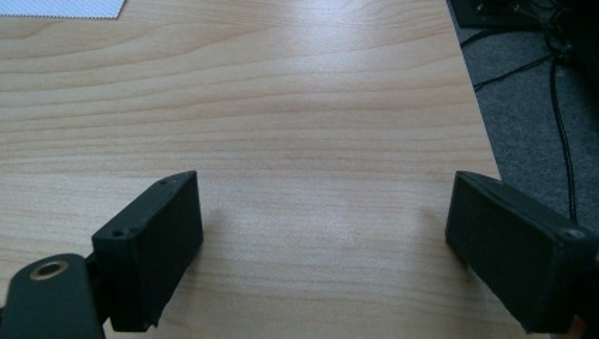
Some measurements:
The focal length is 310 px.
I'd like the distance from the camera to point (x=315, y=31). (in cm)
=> Maybe 14.9 cm.
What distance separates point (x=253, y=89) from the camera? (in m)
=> Estimated at 0.131 m.
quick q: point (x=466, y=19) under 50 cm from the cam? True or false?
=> False
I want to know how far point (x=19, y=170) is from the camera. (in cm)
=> Approximately 11.3 cm.
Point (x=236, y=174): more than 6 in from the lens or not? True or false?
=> False
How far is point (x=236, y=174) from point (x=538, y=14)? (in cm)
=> My estimate is 155.4 cm.
